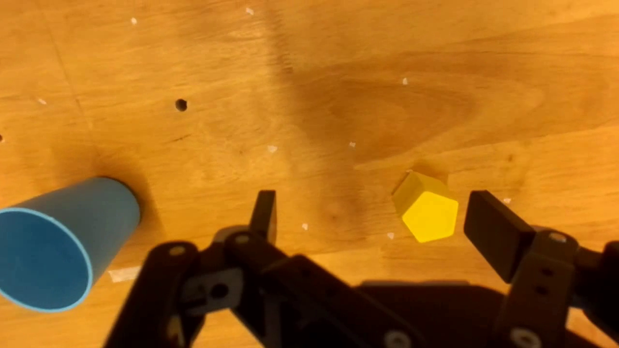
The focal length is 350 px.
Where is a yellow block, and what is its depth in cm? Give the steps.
Location: (426, 204)
Edges: (406, 178), (449, 236)
Apparent size = √((449 - 406)² + (236 - 178)²) = 72 px
True size ≈ 5.2 cm
Distance = focal length × true size / apparent size = 350 × 5.2 / 72 = 25.3 cm
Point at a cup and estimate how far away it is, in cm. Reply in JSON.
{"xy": [67, 228], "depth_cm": 21.5}
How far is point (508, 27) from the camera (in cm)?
24.1
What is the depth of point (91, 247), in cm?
22.6
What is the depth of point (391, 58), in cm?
25.1
